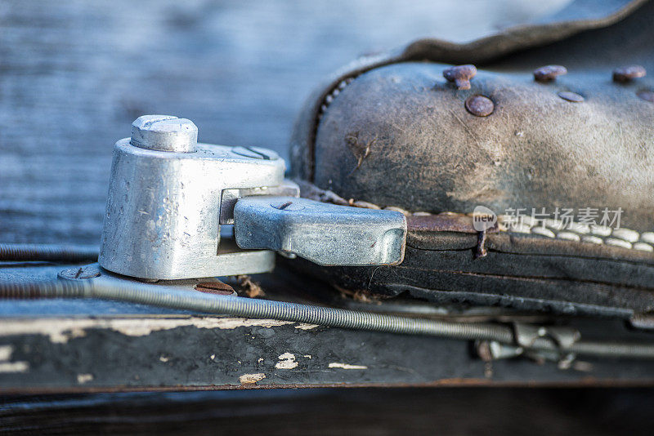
Between pixel (556, 28) and the screw head seen at (164, 133), the lens is nearest to the screw head seen at (164, 133).
As the crow flies, pixel (466, 202) to the screw head seen at (164, 133) is 10 cm.
The Euclidean distance from pixel (591, 279) to pixel (556, 28) measures 12 cm.
